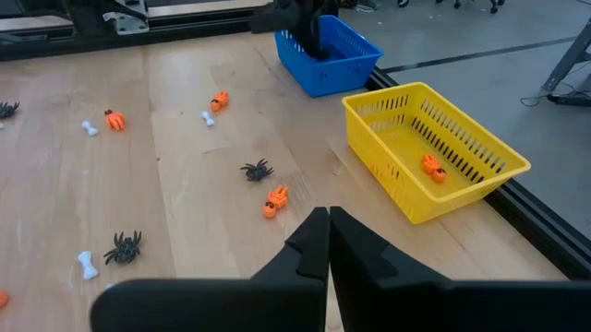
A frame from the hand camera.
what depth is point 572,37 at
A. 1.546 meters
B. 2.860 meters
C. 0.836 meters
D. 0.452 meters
B.
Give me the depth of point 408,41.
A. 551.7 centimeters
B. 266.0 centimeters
B.
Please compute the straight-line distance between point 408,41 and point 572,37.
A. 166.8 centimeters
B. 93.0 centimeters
A.
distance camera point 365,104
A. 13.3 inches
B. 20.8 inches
A.
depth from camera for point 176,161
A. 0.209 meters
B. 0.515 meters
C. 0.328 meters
C.
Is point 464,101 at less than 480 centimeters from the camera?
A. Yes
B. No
A.
